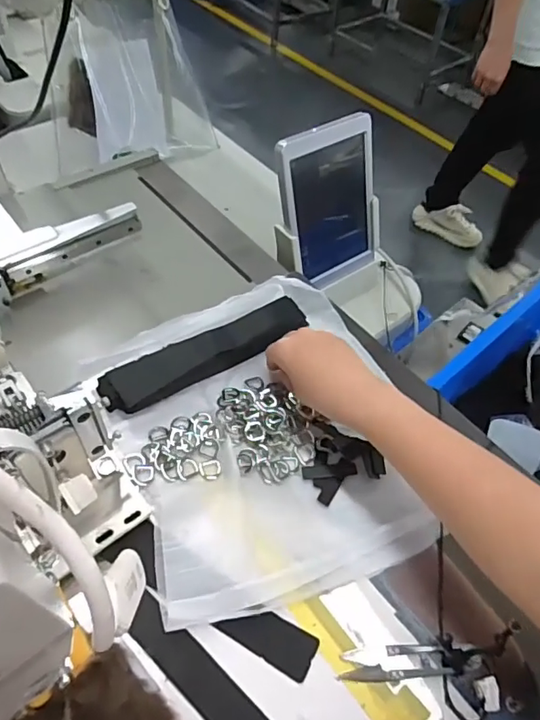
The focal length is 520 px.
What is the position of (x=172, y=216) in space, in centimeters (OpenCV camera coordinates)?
(-12.5, -18.3, 65.7)

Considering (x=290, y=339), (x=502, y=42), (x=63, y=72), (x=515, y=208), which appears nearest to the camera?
(x=290, y=339)

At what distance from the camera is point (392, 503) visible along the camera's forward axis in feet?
1.479

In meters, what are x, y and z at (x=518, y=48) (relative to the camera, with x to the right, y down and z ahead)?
(0.634, -0.795, 1.314)

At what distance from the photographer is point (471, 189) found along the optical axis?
189.0 centimetres

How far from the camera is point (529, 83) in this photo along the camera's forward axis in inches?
58.57

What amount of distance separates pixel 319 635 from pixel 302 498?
10.8 centimetres

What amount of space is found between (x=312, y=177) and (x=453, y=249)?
1543 mm

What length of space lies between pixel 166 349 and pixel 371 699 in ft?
1.116

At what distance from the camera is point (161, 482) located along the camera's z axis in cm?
45.1

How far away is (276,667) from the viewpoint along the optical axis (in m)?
0.378

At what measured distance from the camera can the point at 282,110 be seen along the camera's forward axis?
8.815 ft

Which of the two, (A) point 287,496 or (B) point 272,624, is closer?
(B) point 272,624

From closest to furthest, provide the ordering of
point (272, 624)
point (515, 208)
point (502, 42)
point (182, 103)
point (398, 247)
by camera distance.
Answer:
1. point (272, 624)
2. point (182, 103)
3. point (502, 42)
4. point (515, 208)
5. point (398, 247)

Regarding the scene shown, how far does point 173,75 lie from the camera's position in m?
0.913

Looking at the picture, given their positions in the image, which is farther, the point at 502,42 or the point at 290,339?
the point at 502,42

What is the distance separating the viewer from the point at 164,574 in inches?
15.61

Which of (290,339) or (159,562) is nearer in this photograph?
(159,562)

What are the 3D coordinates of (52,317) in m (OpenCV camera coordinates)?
(-0.243, -0.048, 0.575)

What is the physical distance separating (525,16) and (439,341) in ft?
3.000

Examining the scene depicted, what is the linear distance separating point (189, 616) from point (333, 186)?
529 mm

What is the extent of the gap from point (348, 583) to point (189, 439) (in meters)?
0.184

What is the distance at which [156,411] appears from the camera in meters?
0.492
